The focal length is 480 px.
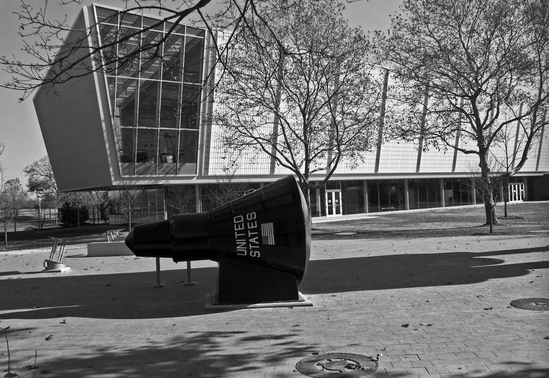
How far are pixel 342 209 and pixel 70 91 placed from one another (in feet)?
82.4

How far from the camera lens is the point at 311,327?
260 inches

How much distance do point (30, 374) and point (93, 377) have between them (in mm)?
779

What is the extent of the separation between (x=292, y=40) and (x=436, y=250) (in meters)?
12.1

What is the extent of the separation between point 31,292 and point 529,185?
66.4m

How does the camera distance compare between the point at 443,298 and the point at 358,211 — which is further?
the point at 358,211

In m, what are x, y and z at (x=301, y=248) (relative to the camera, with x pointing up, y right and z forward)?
(-0.91, 0.41, 7.36)

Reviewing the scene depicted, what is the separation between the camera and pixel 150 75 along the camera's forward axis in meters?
29.5

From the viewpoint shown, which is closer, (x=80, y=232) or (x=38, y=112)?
(x=80, y=232)

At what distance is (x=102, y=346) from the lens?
5.99 metres

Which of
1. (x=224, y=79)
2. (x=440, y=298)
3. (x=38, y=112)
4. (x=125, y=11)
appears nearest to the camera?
(x=125, y=11)

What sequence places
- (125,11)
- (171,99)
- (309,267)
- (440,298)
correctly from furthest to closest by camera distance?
(171,99)
(309,267)
(440,298)
(125,11)

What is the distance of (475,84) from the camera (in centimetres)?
2342

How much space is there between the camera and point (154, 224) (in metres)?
8.04

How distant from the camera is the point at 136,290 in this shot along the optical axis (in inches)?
390

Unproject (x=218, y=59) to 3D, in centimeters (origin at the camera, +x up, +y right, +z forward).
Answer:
(175, -76, 644)

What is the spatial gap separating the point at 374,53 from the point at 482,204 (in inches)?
1535

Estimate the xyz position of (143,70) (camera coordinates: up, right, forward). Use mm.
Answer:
(1686, -1873, 6801)

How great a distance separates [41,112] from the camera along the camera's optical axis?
130 ft

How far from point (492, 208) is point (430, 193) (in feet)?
94.5

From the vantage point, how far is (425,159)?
47.5 metres

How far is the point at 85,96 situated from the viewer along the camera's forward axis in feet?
97.9

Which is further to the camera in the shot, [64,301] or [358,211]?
[358,211]
